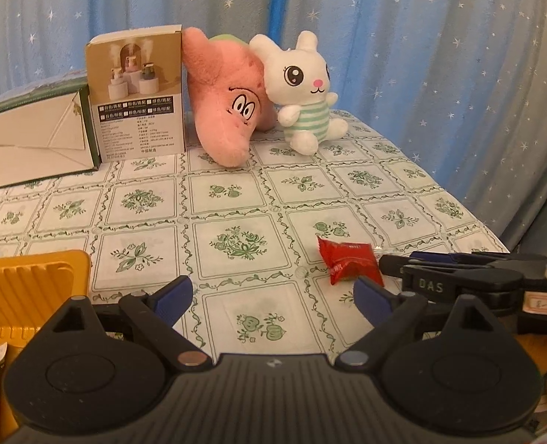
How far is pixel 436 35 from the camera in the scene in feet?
1.640

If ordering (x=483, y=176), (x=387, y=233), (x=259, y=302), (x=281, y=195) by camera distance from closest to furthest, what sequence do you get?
1. (x=259, y=302)
2. (x=387, y=233)
3. (x=281, y=195)
4. (x=483, y=176)

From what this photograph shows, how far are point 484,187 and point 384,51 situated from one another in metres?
0.679

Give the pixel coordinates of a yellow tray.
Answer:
(29, 289)

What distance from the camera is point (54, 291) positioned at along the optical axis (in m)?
0.153

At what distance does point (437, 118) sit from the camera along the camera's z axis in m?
0.643

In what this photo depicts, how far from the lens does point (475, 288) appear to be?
125 millimetres

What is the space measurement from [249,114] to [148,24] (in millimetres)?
392

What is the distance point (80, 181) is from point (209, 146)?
190mm

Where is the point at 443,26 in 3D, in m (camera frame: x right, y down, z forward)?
(0.442, -0.502, 0.477)

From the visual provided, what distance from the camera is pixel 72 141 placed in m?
0.291

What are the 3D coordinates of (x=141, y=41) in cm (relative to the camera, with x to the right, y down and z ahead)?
(-16.6, -22.3, 26.1)

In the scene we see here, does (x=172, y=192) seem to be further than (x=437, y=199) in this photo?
No

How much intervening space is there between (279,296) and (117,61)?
337mm

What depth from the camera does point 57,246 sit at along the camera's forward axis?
0.229 m

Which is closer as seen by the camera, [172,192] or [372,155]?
[172,192]

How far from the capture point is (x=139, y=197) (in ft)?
0.987

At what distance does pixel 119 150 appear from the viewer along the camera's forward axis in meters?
0.347

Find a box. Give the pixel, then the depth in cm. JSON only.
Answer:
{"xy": [138, 97], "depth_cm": 30.9}
